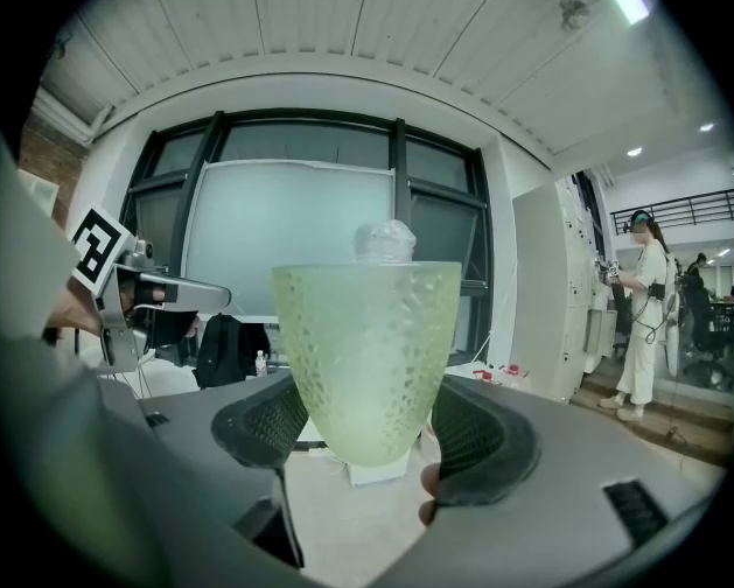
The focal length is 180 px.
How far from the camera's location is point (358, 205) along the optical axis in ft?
4.345

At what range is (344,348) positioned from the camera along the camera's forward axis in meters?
0.058

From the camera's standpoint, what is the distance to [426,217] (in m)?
1.463

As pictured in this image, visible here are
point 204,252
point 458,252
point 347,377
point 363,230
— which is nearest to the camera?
point 347,377

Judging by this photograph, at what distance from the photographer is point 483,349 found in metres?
1.497

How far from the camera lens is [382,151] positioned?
1417 millimetres

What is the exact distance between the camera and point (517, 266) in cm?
119.4

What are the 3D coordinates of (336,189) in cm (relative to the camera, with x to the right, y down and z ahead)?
(-24.5, -83.9, 128.0)

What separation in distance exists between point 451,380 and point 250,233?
152.4 centimetres

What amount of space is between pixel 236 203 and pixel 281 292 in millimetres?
1642

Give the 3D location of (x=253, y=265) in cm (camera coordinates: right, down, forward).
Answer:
(-85.2, -21.1, 118.8)

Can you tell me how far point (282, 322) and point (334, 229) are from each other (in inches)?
53.12

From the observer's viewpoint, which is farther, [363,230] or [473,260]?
[473,260]

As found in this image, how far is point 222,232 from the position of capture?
112.3cm

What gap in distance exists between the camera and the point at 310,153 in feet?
4.224

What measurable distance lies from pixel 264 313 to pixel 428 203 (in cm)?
166.9

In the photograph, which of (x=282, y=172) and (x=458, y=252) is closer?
(x=282, y=172)

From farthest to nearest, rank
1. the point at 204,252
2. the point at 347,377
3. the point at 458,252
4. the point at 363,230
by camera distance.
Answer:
the point at 458,252
the point at 204,252
the point at 363,230
the point at 347,377

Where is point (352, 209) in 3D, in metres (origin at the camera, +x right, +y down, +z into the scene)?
(-0.112, -0.674, 1.317)

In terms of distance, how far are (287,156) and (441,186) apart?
1.404 metres

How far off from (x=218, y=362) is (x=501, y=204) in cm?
262.0

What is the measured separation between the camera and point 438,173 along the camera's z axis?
1.538 metres

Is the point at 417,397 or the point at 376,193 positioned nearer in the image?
the point at 417,397
